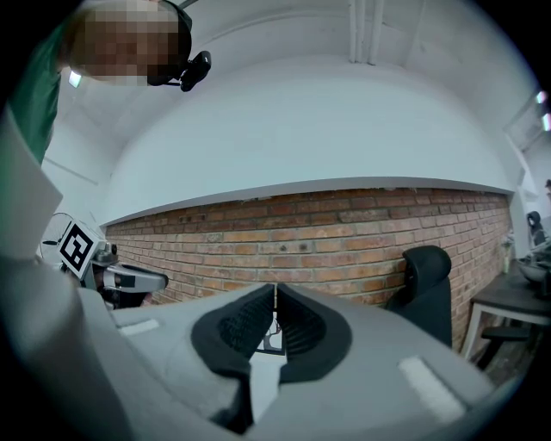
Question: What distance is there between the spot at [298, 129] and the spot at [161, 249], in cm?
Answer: roughly 110.2 cm

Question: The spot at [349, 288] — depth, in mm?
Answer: roughly 450 mm

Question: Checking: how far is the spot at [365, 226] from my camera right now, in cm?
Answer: roughly 49.5 cm

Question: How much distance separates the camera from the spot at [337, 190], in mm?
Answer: roughly 555 mm

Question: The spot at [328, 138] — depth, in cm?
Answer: roughly 47.3 cm

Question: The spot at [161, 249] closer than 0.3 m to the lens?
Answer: nope

